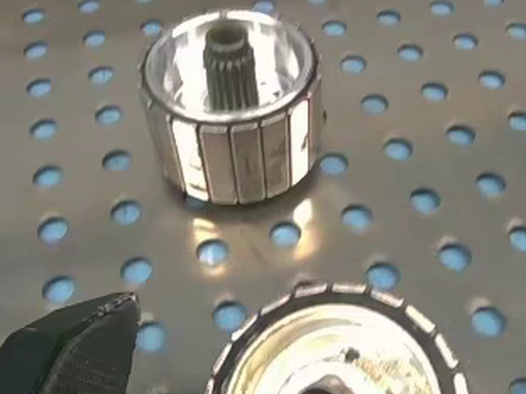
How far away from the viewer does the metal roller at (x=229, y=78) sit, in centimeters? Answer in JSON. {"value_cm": 15.2}
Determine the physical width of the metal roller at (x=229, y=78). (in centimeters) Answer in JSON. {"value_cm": 3.9}
